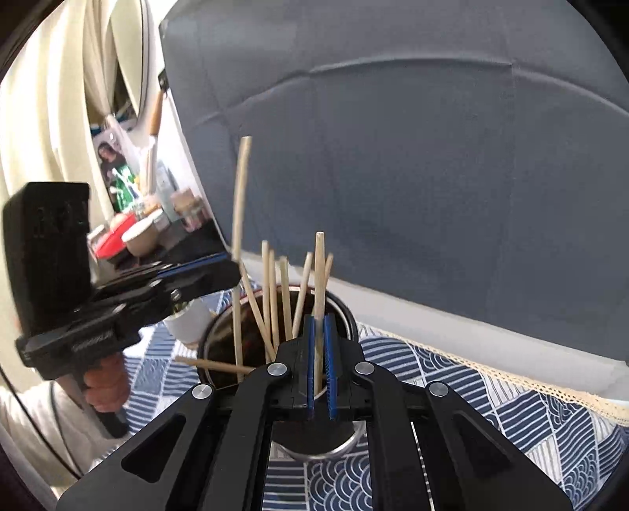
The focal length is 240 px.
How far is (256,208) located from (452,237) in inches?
12.78

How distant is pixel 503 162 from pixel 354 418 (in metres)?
0.22

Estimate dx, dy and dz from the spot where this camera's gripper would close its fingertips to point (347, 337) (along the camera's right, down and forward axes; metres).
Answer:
(0.019, 0.009, 0.010)

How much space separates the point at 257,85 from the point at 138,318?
307mm

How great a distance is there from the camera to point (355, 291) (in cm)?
38.7

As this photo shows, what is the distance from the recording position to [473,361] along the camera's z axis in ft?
0.79

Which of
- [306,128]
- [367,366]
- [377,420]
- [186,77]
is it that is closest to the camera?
[377,420]

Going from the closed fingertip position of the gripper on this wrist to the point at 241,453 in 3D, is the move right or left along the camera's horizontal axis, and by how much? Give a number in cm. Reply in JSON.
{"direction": "left", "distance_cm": 1.9}

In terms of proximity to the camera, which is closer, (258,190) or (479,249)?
(479,249)

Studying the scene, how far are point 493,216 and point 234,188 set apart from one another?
1.362ft

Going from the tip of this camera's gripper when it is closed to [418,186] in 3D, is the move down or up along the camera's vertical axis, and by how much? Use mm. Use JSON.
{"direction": "up", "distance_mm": 114}

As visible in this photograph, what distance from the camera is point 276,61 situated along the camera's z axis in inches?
8.46

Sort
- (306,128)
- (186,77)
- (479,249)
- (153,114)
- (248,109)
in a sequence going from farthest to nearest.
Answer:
(153,114) > (186,77) > (248,109) > (306,128) > (479,249)

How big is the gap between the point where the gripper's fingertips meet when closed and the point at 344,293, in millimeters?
276

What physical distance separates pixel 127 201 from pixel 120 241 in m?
0.42

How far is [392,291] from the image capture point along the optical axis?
1.111 feet

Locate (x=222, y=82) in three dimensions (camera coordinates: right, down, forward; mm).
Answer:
(-140, -279, 279)

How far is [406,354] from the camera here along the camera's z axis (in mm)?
270

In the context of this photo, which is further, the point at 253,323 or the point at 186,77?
the point at 186,77

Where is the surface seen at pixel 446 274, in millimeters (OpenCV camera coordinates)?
(162, 15, 263)

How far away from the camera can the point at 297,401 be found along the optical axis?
0.07 m

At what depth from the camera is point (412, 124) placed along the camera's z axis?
18.6 centimetres

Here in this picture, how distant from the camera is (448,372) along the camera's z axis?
9.25 inches

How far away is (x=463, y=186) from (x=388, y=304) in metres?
0.21

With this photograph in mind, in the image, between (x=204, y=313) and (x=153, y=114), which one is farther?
(x=153, y=114)

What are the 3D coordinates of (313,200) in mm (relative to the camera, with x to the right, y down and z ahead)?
(1, -85, 324)

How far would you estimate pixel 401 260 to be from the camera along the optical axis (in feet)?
0.97
